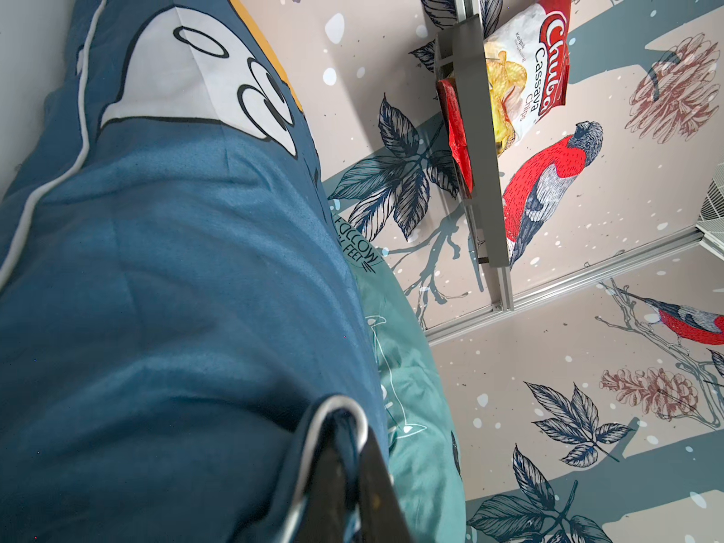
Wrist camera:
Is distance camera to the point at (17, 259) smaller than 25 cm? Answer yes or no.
yes
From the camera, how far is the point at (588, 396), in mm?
803 mm
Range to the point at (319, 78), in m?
0.482 m
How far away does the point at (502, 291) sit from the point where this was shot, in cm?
90.4 cm
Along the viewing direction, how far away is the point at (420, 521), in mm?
391 mm
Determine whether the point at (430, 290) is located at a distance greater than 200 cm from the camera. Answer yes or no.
no
